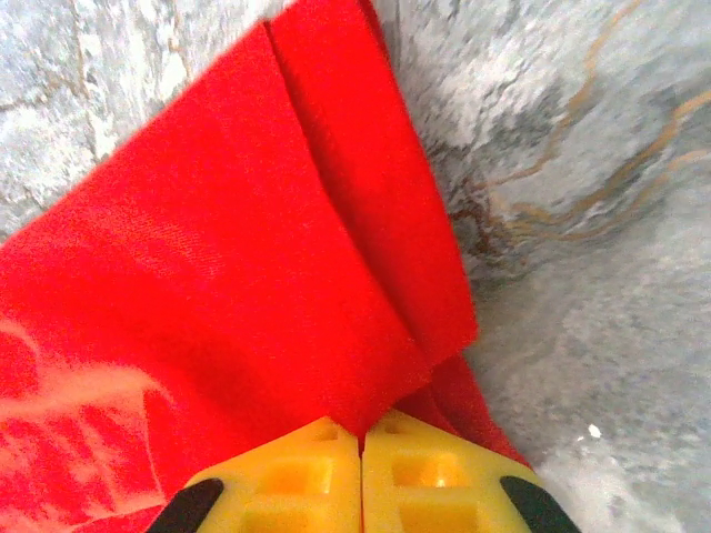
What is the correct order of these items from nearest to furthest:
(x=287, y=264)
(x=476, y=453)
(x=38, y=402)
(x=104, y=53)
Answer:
(x=476, y=453) → (x=287, y=264) → (x=104, y=53) → (x=38, y=402)

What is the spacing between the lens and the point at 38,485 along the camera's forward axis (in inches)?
6.39

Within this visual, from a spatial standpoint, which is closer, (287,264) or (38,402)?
(287,264)

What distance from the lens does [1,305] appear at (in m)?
0.121

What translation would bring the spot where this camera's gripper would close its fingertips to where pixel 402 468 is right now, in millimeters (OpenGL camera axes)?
(6, 2, 22)

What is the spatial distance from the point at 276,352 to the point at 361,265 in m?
0.031

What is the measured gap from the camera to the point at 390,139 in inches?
3.31

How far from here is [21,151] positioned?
0.461 ft

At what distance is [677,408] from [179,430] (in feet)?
0.376

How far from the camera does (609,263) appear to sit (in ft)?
0.256

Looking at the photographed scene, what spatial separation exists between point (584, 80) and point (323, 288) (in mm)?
60

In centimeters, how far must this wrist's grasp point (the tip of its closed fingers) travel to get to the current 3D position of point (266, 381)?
2.6

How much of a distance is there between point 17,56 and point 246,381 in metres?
0.122

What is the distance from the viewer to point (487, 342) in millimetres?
91

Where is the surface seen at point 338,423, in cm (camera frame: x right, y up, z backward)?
(-0.4, -3.0, -8.3)

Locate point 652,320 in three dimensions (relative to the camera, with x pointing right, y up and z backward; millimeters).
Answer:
(53, -10, -77)

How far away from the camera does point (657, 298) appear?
76mm

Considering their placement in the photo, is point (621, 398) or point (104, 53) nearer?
point (621, 398)

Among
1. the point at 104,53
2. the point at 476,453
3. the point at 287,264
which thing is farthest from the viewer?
the point at 104,53

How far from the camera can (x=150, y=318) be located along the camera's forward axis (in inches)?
4.37

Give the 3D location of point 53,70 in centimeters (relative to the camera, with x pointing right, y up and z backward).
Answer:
(-8.8, 5.7, -12.5)

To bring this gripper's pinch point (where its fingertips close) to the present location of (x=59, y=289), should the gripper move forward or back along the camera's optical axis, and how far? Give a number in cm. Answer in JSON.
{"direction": "forward", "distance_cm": 2.4}

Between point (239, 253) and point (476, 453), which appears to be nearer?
point (476, 453)

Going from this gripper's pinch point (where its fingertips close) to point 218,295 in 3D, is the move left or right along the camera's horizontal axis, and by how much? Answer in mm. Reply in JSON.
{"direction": "left", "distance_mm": 34}

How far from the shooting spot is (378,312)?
8.5 cm
